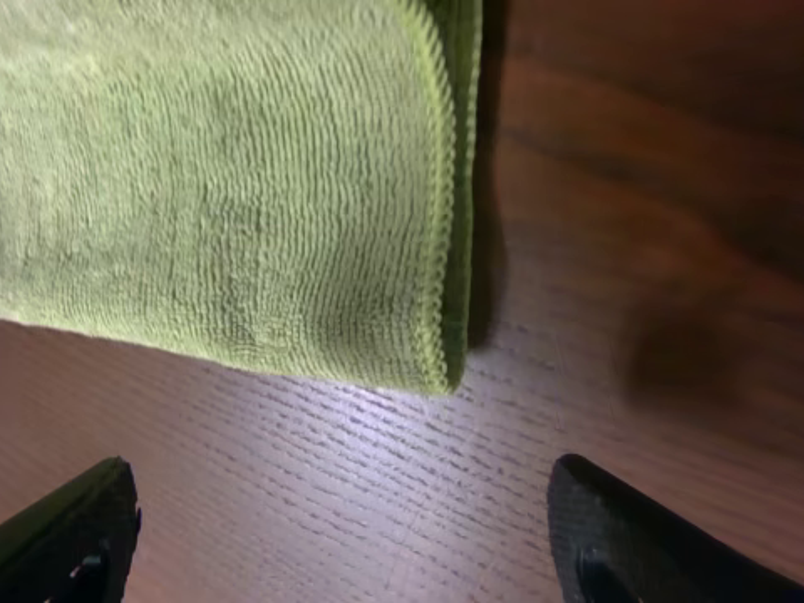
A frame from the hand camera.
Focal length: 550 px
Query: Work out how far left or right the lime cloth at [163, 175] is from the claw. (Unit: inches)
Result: left: 2 in
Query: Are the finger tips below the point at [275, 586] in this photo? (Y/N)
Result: N
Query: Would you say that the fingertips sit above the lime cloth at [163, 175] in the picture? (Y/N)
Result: N
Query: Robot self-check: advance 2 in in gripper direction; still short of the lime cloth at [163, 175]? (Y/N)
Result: Y
